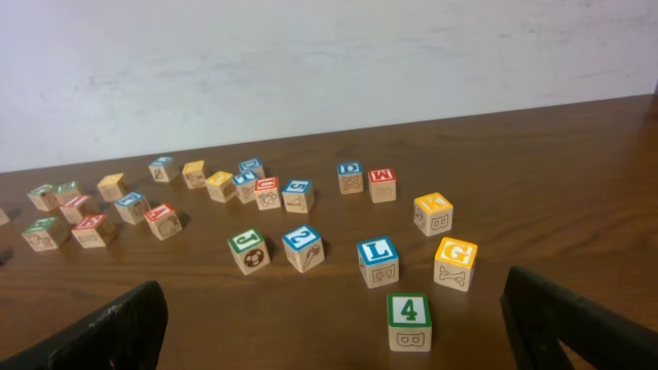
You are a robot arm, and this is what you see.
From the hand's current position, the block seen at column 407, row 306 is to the right.
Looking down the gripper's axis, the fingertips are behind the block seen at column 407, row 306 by 11.7 centimeters.
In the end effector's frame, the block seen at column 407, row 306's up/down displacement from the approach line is 11.6 centimeters down.
